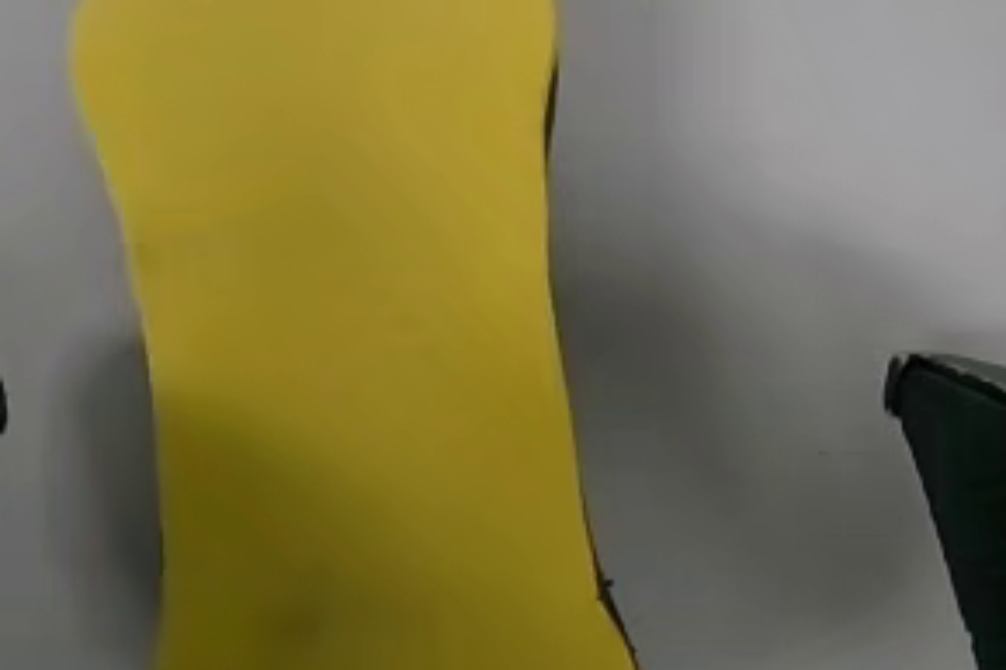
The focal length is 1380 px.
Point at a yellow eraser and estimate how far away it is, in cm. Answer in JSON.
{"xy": [393, 654], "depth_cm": 9.3}
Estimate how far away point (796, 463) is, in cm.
11.0
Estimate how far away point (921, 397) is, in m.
0.094
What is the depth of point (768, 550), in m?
0.109
